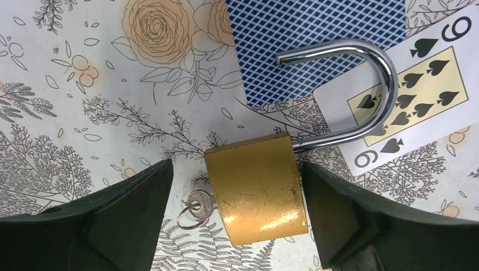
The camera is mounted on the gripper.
(1) In this picture, how far from the camera is the brass lock @ 250,165? Report lengths in cm. A rough figure will do. Tell me briefly.
Solution: Its depth is about 14 cm.
